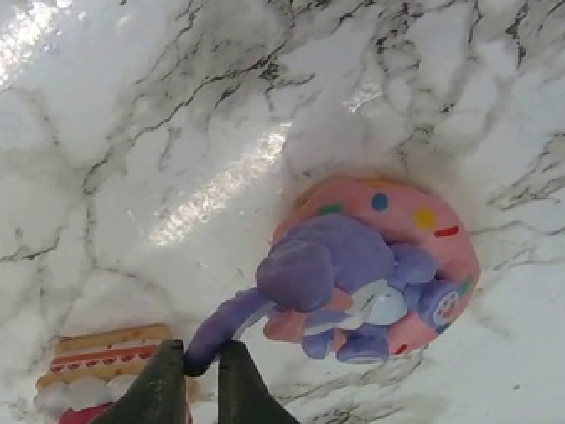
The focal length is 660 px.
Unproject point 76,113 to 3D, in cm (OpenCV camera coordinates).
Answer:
(-6.2, -2.9, 19.5)

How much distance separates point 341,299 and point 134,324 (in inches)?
3.95

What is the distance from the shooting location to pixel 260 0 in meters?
0.175

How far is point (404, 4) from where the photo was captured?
173 millimetres

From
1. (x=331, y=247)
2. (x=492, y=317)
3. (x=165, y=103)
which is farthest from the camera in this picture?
(x=492, y=317)

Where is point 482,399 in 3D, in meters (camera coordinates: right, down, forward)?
(0.074, 0.070, 0.245)

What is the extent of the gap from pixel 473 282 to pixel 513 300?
3.1 centimetres

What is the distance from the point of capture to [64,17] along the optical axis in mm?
181

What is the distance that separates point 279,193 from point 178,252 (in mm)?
42

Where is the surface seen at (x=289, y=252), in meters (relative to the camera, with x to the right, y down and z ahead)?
(0.001, 0.010, 0.155)

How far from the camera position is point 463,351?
0.233 m

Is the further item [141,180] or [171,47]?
[141,180]

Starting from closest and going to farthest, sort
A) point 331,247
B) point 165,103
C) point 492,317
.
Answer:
point 331,247 < point 165,103 < point 492,317

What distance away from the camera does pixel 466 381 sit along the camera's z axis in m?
0.241

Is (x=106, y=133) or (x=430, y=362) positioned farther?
(x=430, y=362)

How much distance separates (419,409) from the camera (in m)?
0.250

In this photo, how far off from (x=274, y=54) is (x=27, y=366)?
16.3cm

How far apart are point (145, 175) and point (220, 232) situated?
0.100ft

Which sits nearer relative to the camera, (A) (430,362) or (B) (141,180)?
(B) (141,180)

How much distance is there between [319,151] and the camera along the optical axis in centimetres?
19.7

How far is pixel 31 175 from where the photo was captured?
0.208m

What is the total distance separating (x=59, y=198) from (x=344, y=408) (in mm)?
133

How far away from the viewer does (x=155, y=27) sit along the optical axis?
7.11 inches
